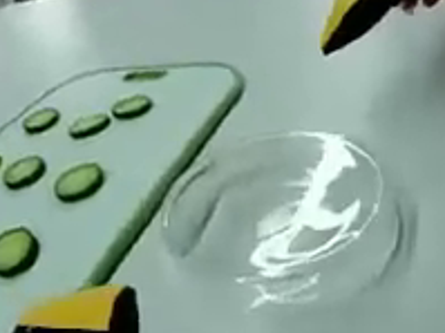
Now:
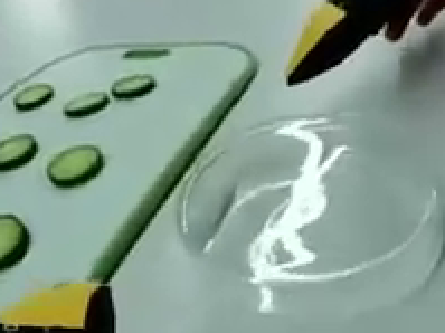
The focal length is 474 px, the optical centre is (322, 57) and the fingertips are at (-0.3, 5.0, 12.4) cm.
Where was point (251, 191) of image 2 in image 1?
[233, 199]
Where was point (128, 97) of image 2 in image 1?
[128, 117]
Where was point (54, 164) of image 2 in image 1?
[60, 181]
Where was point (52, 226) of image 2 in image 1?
[59, 237]
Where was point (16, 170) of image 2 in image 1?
[27, 188]
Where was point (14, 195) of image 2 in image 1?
[25, 210]
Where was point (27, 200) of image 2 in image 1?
[37, 214]
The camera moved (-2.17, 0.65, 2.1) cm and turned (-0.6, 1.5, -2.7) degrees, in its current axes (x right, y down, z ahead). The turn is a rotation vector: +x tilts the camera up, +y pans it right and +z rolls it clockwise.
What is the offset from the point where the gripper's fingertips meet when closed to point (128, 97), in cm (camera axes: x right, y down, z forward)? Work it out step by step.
Match in image 1: (128, 117)
Lens distortion: too large to triangulate
Depth: about 29.0 cm
Right of the camera: about -12.6 cm
Down from the camera: about 2.6 cm
From the fingertips = (right, down, depth) - fingertips = (-12.6, 2.6, 29.0) - (-0.3, 5.0, 12.4) = (-12.3, -2.4, 16.6) cm
Would closing now pinch that exact spot? no
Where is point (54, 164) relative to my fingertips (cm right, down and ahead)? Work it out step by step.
Match in image 1: (60, 181)
Lens distortion: too large to triangulate
Depth: about 21.6 cm
Right of the camera: about -14.0 cm
Down from the camera: about 5.6 cm
From the fingertips = (right, down, depth) - fingertips = (-14.0, 5.6, 21.6) - (-0.3, 5.0, 12.4) = (-13.7, 0.6, 9.2) cm
Would closing now pinch that exact spot? no
